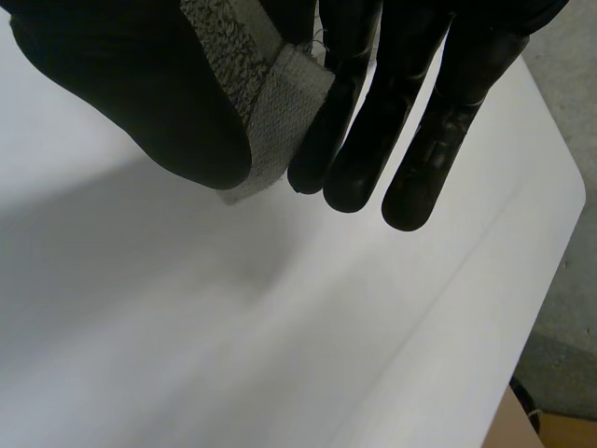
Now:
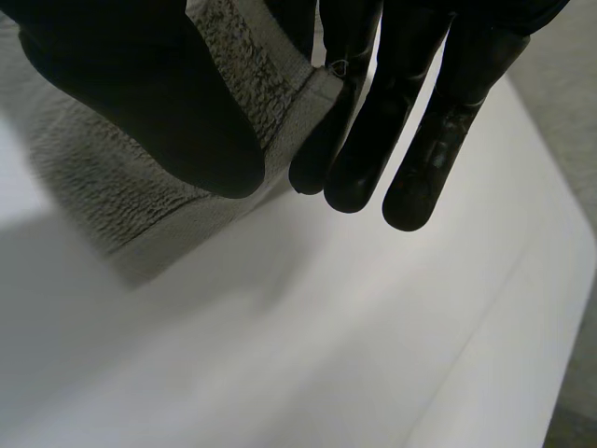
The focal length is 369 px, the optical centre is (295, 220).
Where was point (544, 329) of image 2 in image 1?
[530, 256]
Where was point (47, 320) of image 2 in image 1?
[157, 220]
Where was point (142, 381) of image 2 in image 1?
[223, 267]
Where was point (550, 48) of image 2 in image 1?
out of view
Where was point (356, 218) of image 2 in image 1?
hidden
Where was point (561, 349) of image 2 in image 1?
[544, 273]
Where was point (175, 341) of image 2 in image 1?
[243, 241]
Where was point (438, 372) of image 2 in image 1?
[440, 282]
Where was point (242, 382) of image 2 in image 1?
[292, 274]
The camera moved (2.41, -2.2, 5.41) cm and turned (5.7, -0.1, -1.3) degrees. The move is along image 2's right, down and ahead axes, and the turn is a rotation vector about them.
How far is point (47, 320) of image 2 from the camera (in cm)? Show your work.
In image 1: (157, 220)
Lens distortion: small
Without the rotation = (157, 220) rotated by (-5.7, 0.1, 1.3) degrees = (157, 254)
Shift in x = 157 − 47 = 110 px
Pixels from centre = 157 − 295 = -138 px
Depth = (focal length × move right − pixels from centre × move ahead) ÷ shift = (369 × 2.41 − (-138) × 5.41) ÷ 110 = (889.29 − (-746.58)) ÷ 110 = 1635.87 ÷ 110 = 14.9 cm
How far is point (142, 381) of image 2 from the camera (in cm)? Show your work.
In image 1: (223, 267)
Lens distortion: small
Without the rotation = (223, 267) rotated by (-5.7, 0.1, 1.3) degrees = (221, 303)
Shift in x = 221 − 142 = 79 px
Pixels from centre = 221 − 295 = -74 px
Depth = (focal length × move right − pixels from centre × move ahead) ÷ shift = (369 × 2.41 − (-74) × 5.41) ÷ 79 = (889.29 − (-400.34)) ÷ 79 = 1289.63 ÷ 79 = 16.3 cm
